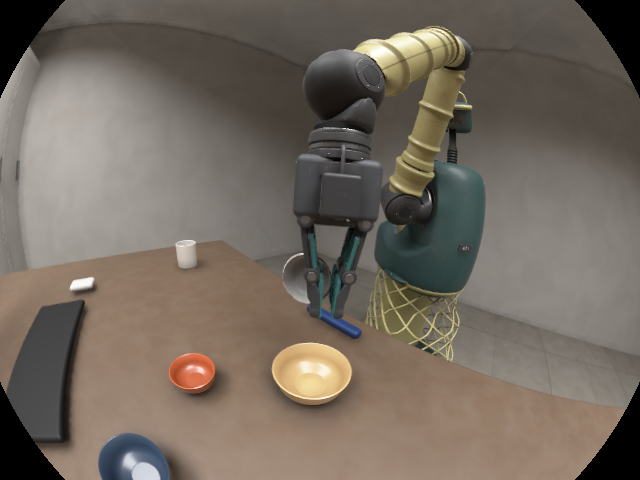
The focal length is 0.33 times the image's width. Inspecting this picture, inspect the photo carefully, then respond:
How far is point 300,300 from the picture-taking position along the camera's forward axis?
26.5cm

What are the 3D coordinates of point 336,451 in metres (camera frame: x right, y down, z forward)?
(0.021, 0.272, 0.173)

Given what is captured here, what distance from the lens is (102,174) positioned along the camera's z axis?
1233mm

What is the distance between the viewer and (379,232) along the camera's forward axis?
36.96 inches

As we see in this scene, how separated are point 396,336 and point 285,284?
96.4 centimetres

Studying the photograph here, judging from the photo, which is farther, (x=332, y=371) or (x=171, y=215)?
(x=171, y=215)

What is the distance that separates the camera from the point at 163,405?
0.602 ft

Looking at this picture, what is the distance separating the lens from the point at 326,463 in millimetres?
155

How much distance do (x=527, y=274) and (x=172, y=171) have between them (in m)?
3.94

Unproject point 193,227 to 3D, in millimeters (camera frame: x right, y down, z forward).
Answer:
(-1483, -147, 2167)

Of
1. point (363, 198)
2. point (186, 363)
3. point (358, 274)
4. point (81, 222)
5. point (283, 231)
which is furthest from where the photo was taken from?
point (283, 231)

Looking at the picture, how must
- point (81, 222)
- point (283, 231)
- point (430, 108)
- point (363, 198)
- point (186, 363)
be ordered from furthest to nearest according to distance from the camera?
point (283, 231) → point (81, 222) → point (430, 108) → point (186, 363) → point (363, 198)

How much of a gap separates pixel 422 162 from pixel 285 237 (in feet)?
9.27

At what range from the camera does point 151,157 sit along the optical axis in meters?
1.61

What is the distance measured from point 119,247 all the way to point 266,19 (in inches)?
118.88

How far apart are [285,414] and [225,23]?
319.4 centimetres

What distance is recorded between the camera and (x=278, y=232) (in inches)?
122.39

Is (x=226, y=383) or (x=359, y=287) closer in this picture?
(x=226, y=383)

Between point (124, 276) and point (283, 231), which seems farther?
point (283, 231)

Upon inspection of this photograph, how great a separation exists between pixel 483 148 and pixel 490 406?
236.7 centimetres

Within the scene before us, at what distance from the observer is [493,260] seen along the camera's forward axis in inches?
66.77

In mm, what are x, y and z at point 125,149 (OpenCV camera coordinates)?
(-1991, -927, 1359)

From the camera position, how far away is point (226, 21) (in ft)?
4.31
